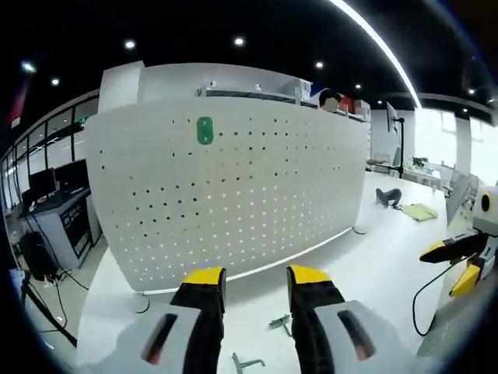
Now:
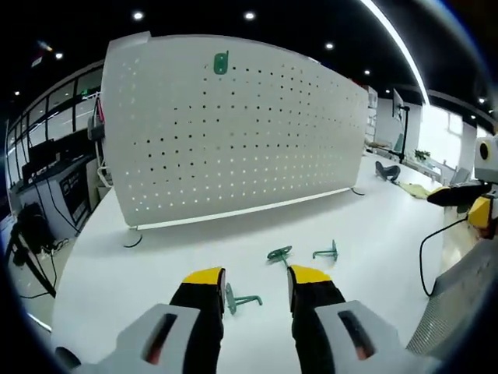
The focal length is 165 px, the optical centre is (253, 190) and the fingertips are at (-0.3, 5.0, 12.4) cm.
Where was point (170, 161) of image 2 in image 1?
[162, 227]
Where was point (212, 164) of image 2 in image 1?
[205, 228]
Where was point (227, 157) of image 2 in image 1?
[221, 219]
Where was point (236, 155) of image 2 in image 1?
[231, 216]
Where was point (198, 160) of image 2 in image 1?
[191, 225]
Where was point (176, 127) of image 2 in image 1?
[164, 193]
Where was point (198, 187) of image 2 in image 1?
[195, 250]
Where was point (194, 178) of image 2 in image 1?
[189, 242]
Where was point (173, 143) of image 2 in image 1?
[163, 210]
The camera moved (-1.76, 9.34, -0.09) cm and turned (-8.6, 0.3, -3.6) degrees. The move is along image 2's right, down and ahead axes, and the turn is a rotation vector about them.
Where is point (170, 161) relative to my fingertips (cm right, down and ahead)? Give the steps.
Match in image 1: (162, 227)
Lens distortion: too large to triangulate
Depth by eye ~ 26.6 cm
Right of the camera ~ -15.0 cm
Down from the camera ~ -5.2 cm
From the fingertips = (right, down, depth) - fingertips = (-15.0, -5.2, 26.6) - (-0.3, 5.0, 12.4) = (-14.7, -10.2, 14.2) cm
Between the fingers? no
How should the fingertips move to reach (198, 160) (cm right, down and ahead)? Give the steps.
Match in image 1: (191, 225)
Lens distortion: too large to triangulate
Depth by eye ~ 28.8 cm
Right of the camera ~ -10.0 cm
Down from the camera ~ -5.6 cm
From the fingertips = (right, down, depth) - fingertips = (-10.0, -5.6, 28.8) - (-0.3, 5.0, 12.4) = (-9.7, -10.6, 16.4) cm
Between the fingers? no
